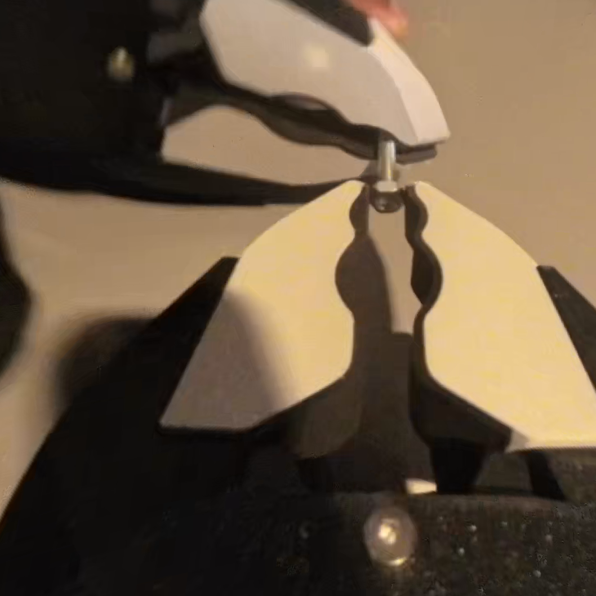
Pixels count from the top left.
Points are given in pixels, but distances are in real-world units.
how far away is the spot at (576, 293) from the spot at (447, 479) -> 10.0 cm.
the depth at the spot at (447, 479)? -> 15.9 cm.
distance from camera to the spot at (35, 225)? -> 17.4 cm.
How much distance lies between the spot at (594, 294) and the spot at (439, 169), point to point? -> 8.8 cm.
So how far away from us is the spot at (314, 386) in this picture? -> 7.2 cm.
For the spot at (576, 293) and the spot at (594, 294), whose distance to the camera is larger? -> The spot at (594, 294).
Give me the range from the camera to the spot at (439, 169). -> 19.4 cm.
